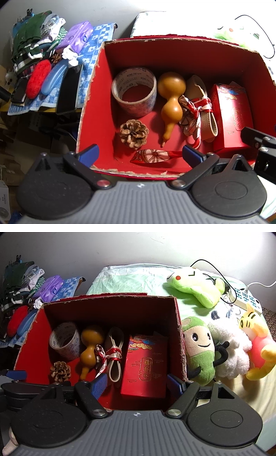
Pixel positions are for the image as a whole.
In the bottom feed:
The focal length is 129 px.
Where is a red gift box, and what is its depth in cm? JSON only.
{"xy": [147, 366], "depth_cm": 24.1}
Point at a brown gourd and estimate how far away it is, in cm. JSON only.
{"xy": [90, 349], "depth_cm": 27.8}
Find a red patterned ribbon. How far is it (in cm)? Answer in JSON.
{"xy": [114, 356], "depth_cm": 25.3}
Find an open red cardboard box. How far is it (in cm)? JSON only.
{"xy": [112, 308], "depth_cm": 24.8}
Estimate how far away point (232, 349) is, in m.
0.197
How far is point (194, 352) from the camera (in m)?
0.199
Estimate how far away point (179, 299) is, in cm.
40.1
